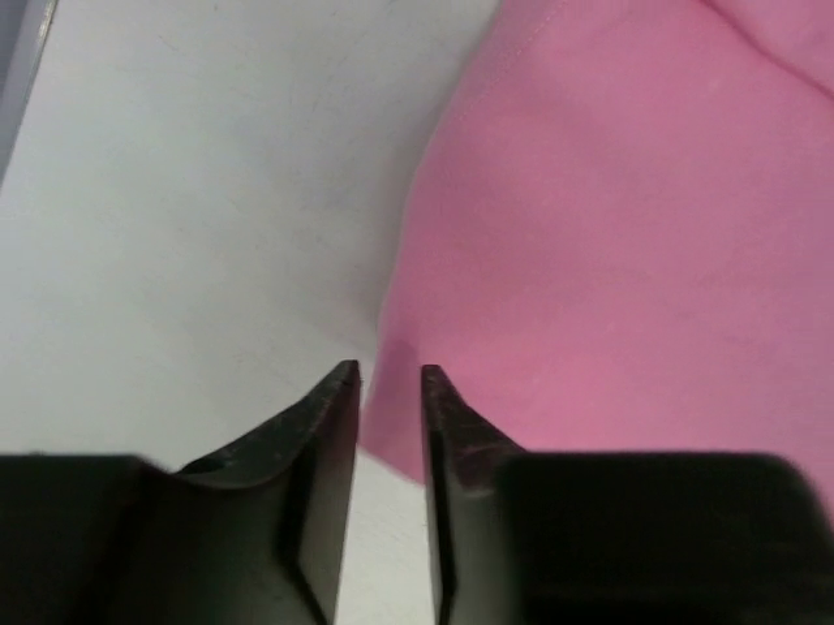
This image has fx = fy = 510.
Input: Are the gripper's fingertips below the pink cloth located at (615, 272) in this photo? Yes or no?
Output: Yes
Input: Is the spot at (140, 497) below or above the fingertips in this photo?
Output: Below
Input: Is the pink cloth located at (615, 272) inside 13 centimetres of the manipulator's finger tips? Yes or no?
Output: Yes
